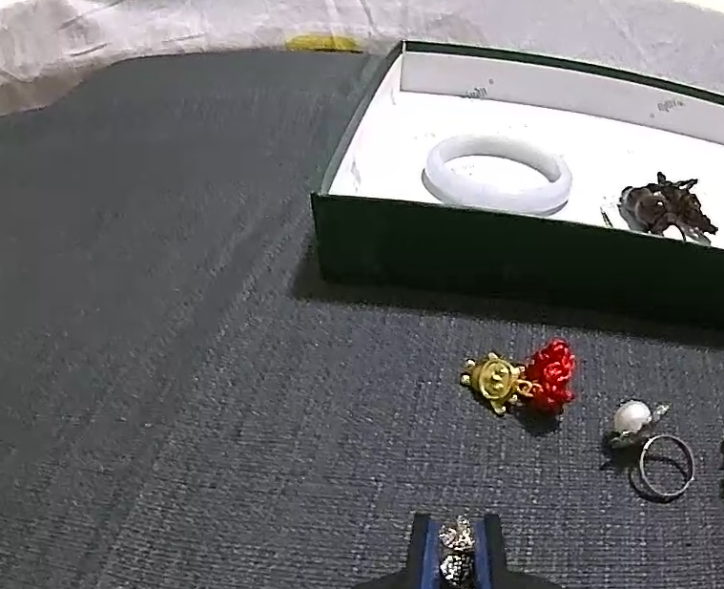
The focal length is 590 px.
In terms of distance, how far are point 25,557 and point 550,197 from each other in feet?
0.771

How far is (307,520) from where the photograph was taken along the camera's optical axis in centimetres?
13.8

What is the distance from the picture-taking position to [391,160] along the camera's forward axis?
11.11 inches

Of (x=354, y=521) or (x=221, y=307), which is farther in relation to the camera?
(x=221, y=307)

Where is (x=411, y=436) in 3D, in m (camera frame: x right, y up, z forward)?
(0.013, -0.039, 0.158)

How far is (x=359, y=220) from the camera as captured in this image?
0.192 m

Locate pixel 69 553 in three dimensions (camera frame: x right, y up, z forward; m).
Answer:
(-0.079, -0.062, 0.129)

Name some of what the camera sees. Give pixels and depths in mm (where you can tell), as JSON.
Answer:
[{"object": "bangle", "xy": [498, 175]}, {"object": "ring", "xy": [665, 468]}, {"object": "green box", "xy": [555, 256], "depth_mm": 186}, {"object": "glittering silver brooch", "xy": [457, 557], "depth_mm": 125}, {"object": "table cover", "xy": [78, 347], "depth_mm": 189}]

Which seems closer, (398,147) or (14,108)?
(398,147)

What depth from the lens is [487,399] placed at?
16.7 cm

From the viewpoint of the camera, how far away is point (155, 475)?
14.8cm

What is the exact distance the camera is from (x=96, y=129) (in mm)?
340

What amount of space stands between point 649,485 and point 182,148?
0.276 meters

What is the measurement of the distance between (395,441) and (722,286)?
0.413ft

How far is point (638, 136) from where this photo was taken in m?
0.326

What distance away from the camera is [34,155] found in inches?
12.65

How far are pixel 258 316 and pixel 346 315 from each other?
0.030 m
